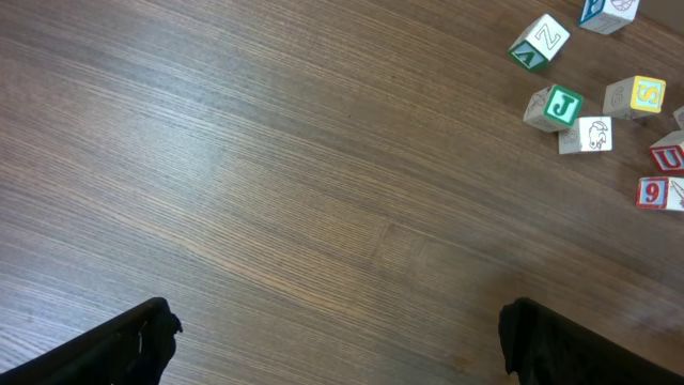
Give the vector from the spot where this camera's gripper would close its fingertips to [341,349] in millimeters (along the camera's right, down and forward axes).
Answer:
(0, 111, 227)

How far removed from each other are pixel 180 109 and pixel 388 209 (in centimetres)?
20.9

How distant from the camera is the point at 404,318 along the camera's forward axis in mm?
326

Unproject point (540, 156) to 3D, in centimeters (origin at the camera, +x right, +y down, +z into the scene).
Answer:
(19.3, -3.6, 33.6)

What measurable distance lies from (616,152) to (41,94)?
54.1cm

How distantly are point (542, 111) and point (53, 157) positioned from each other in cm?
43.4

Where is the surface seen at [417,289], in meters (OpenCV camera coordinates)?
(0.070, 0.091, 0.327)

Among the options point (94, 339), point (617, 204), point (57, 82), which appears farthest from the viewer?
point (617, 204)

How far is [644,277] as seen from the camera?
34.5cm

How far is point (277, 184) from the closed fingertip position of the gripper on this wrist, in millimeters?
233

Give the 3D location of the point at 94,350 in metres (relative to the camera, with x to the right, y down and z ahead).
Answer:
(-0.048, 0.031, 0.067)

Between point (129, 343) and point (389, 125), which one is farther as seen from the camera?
point (389, 125)

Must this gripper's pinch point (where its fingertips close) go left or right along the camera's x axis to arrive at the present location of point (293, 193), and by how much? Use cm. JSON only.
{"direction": "left", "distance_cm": 4.4}

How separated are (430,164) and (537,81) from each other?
0.442ft

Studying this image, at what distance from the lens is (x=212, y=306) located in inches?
12.31

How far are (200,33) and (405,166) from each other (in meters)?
0.22

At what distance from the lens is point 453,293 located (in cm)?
33.0

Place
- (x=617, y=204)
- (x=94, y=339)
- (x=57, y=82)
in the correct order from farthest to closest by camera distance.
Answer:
(x=617, y=204), (x=57, y=82), (x=94, y=339)

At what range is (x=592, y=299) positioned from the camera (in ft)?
1.12

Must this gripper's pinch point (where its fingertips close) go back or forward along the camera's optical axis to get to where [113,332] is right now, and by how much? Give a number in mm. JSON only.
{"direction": "back", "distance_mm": 23}

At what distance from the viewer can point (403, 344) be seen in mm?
327

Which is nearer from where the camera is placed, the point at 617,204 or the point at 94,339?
the point at 94,339

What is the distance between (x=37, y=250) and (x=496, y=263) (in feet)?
1.37

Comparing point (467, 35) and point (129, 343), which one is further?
point (467, 35)

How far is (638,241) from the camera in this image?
345 mm

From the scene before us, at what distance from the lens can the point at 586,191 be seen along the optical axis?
1.116 ft

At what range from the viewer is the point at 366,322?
324 millimetres
